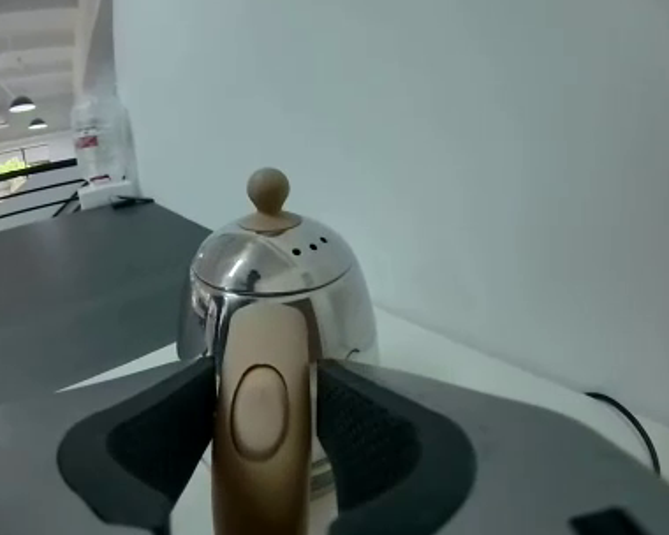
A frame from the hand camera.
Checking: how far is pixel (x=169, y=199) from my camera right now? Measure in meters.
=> 0.830 meters.
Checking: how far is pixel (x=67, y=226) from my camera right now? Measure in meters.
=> 0.666 meters.
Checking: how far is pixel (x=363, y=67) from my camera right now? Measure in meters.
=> 0.288 meters.
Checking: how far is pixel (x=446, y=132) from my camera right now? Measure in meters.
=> 0.270 meters.
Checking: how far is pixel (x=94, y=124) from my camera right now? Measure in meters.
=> 0.802 meters.
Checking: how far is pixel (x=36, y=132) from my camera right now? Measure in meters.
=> 2.523 meters.
